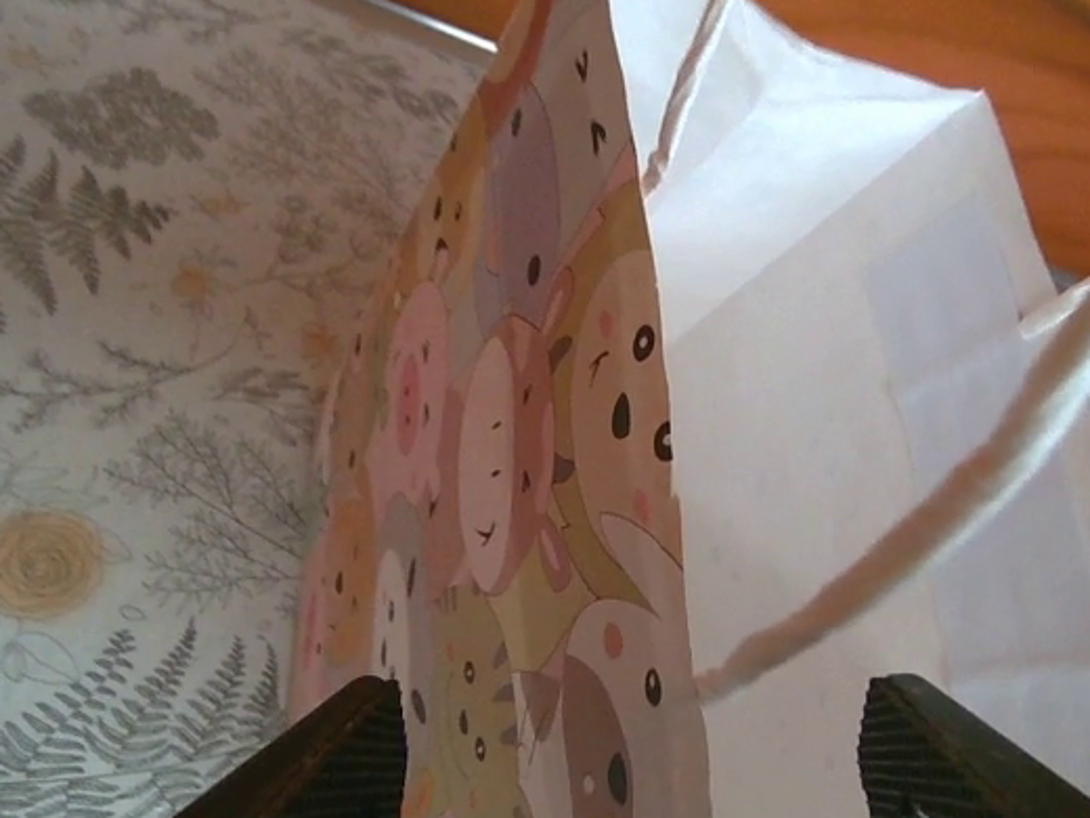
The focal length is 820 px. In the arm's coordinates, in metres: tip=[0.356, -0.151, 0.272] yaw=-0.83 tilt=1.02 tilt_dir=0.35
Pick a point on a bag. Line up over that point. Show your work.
Bag: at (818, 288)
Where the gripper would land: (259, 785)
Gap right in the picture ≈ 0.095 m
Gap up in the picture ≈ 0.126 m
Picture right, in the arm's axes = (cos(yaw), sin(yaw)) = (cos(-0.83), sin(-0.83)) = (0.675, -0.738)
Picture up, in the arm's axes = (-sin(yaw), cos(yaw)) = (0.738, 0.675)
Move = gap right × picture right + gap up × picture up = 0.095 × (0.675, -0.738) + 0.126 × (0.738, 0.675) = (0.157, 0.015) m
Target = tip + move = (0.356, -0.151) + (0.157, 0.015) = (0.513, -0.136) m
Length of the move = √(0.157² + 0.015²) = 0.158 m
Lined up before the move (within 0.02 m)? 0.158 ≥ 0.02, so no
